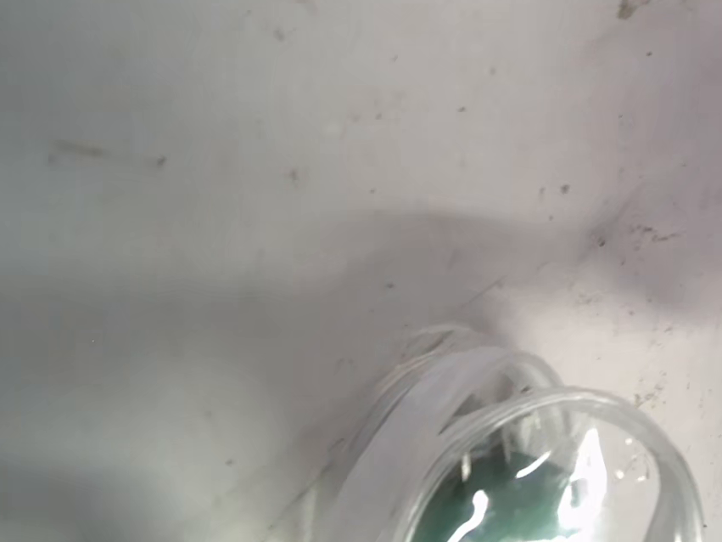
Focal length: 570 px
Question: In terms of depth, which comes first from the camera: the point at (596,13) or the point at (412,23)? Answer in JSON.
Answer: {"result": "point at (412,23)"}

Question: Judging from the image, how far is the point at (253,380) from the point at (479,132) (millimetres)? Answer in JSON.
Answer: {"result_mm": 81}

Question: How far off is the point at (479,132) from whoever took this picture (millimetres)? Answer in JSON.
Answer: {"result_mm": 152}

Question: Which is farther away in this picture, the point at (253,380) or the point at (591,81)? Answer in JSON.
Answer: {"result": "point at (591,81)"}

Question: How much distance separates the camera from the point at (612,66) (millimetres)? Answer in JSON.
Answer: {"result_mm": 180}

Question: Distance, the point at (612,66) to the point at (412,23) (millimetres)? Answer in JSON.
Answer: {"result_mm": 79}

Question: What's the distance to the point at (528,138) from the camera position (millimetres)? Answer in JSON.
Answer: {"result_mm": 161}

